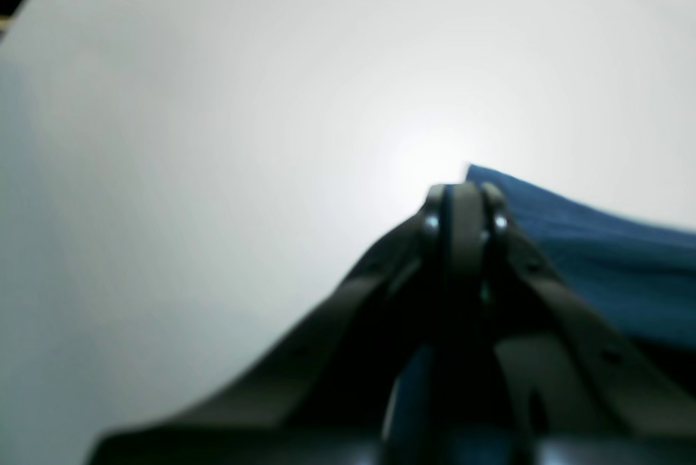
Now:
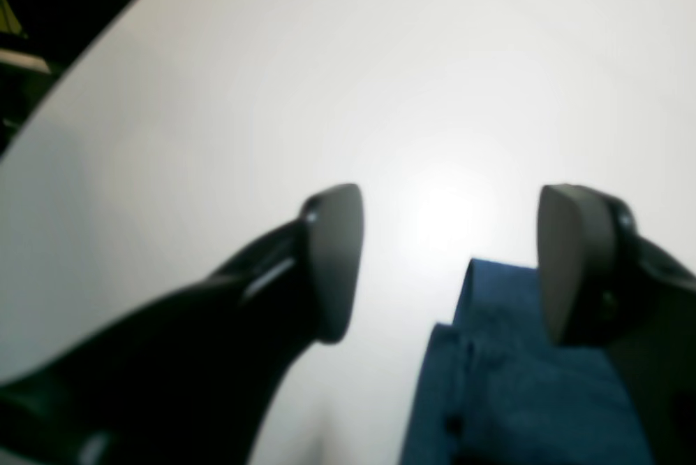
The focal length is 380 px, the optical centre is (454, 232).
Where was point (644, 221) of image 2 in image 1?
[643, 148]
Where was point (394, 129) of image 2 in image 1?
[365, 53]
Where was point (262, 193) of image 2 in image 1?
[220, 127]
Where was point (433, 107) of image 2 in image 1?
[410, 28]
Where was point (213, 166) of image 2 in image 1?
[161, 99]
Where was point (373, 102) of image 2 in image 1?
[341, 24]
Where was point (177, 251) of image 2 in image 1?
[127, 193]
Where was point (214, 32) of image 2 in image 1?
out of view
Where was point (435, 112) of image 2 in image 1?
[412, 35]
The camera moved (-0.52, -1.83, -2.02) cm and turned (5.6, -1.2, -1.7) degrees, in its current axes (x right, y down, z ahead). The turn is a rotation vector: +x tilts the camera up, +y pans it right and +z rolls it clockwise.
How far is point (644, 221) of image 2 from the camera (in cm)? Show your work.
Match in image 1: (643, 148)
Lens distortion: small
With the camera's turn undone = (643, 148) rotated by (-5.6, 1.2, 1.7) degrees = (652, 191)
Shift in y = 191 − 221 = -30 px
Pixels from centre = 191 − 232 = -41 px
Depth = (focal length × move down − pixels from centre × move ahead) / shift = (380 × (-1.83) − (-41) × (-2.02)) / (-30) = (-695.4 − 82.82) / (-30) = -778.22 / (-30) = 25.9 cm
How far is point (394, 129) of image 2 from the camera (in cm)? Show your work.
Match in image 1: (365, 53)
Lens distortion: small
With the camera's turn undone = (365, 53) rotated by (-5.6, 1.2, 1.7) degrees = (381, 95)
Shift in y = 95 − 129 = -34 px
Pixels from centre = 95 − 232 = -137 px
Depth = (focal length × move down − pixels from centre × move ahead) / shift = (380 × (-1.83) − (-137) × (-2.02)) / (-34) = (-695.4 − 276.74) / (-34) = -972.14 / (-34) = 28.6 cm
